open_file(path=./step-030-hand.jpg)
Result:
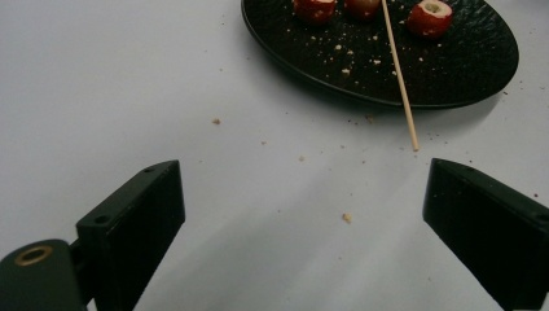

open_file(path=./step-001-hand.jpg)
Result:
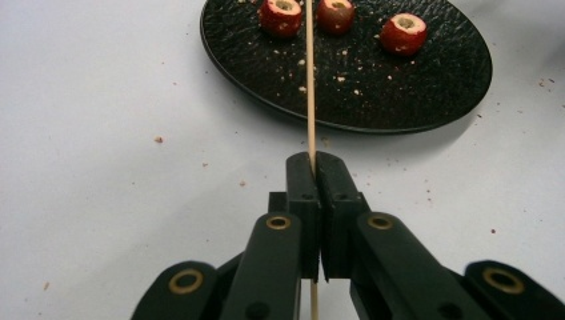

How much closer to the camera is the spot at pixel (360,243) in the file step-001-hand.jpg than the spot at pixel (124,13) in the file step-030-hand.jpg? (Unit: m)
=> 0.158 m
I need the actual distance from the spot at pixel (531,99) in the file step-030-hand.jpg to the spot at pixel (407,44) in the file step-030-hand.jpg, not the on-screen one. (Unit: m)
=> 0.098 m
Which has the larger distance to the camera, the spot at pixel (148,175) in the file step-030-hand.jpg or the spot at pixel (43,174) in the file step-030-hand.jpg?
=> the spot at pixel (43,174) in the file step-030-hand.jpg
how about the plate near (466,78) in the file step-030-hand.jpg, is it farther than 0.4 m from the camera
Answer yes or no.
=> no
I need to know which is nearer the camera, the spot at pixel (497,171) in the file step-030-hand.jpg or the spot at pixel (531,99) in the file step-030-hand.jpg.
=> the spot at pixel (497,171) in the file step-030-hand.jpg
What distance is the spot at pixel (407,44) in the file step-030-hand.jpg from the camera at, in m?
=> 0.217 m
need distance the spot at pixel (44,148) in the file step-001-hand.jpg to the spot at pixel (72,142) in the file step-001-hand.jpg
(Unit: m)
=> 0.014 m
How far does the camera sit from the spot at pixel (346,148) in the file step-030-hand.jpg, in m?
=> 0.167 m
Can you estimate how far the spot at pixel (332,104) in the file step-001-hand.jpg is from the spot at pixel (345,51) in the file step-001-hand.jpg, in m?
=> 0.066 m
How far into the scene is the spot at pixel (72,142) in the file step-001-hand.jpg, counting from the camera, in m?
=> 0.161 m
